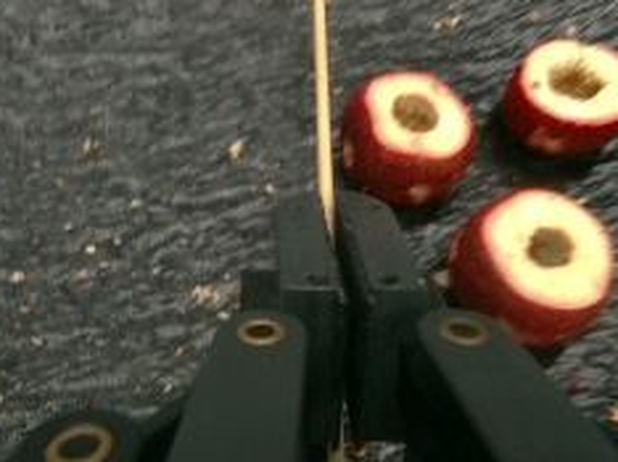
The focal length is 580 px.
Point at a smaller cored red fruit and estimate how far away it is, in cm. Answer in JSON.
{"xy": [408, 130], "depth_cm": 12.7}
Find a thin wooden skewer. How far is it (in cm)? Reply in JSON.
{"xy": [336, 458], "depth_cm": 8.8}
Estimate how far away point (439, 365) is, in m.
0.063
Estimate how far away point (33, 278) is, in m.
0.114
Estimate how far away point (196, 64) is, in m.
0.151
